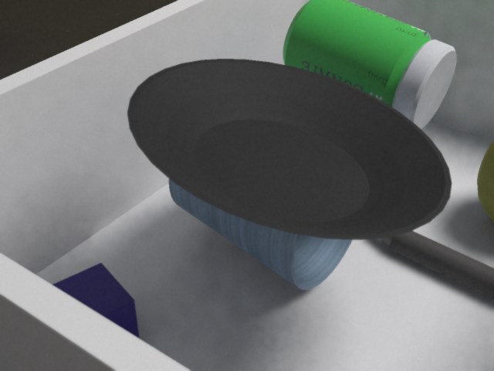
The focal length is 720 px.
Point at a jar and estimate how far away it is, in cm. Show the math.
Position in the image: (372, 56)
Edge pixels: (293, 19), (446, 91)
Span in the image = sqrt((446 - 293)^2 + (91 - 19)^2) = 169 px
Real span ≈ 10.6 cm
Distance from the camera = focal length * real span / span in the image = 720 * 10.6 / 169 = 45.2 cm
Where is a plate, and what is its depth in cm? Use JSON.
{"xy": [289, 149], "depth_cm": 35.9}
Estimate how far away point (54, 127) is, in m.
0.39
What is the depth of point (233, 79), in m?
0.38
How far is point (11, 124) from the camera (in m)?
0.37
